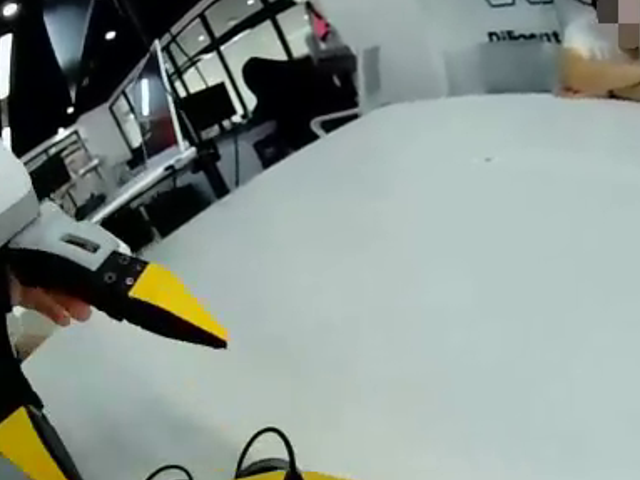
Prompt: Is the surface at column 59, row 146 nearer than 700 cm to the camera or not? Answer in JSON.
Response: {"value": true}

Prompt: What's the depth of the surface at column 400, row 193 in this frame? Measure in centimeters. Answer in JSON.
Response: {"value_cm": 41.9}

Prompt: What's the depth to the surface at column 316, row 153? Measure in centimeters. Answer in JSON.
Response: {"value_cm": 76.7}

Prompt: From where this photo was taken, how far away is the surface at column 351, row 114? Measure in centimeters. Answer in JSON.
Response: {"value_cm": 182.1}

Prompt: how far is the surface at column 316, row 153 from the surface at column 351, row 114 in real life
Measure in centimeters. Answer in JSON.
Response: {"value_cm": 117.4}

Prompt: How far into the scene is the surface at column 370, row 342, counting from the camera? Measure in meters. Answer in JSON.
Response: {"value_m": 0.220}

